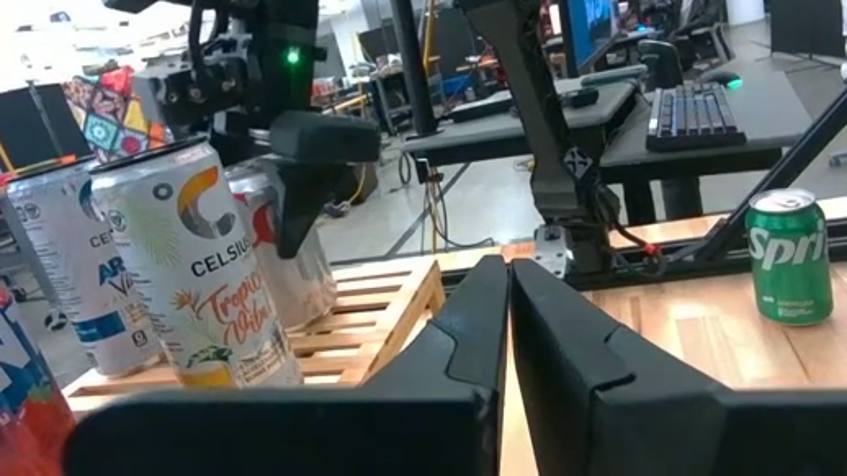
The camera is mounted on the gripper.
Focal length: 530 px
If I put my fingers on the left side of the red can seen at x=2, y=417, from the camera's view, are they between the red can seen at x=2, y=417 and the green can seen at x=787, y=216?
No
In pixel coordinates with the origin at the top-left and y increasing downward, which has the larger y value: the red can seen at x=2, y=417 or the green can seen at x=787, y=216?
The red can
If I crop a thin strip at a time from the right side, which of the red can seen at x=2, y=417 or the green can seen at x=787, y=216 stays in the picture longer?
The red can
